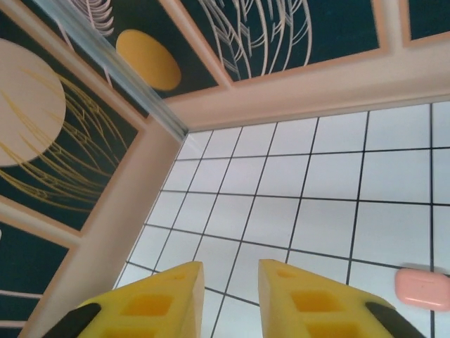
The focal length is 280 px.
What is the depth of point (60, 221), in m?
0.63
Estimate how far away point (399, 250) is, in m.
0.39
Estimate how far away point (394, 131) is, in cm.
49.4
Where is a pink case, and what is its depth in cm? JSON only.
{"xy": [424, 289], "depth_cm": 33.7}
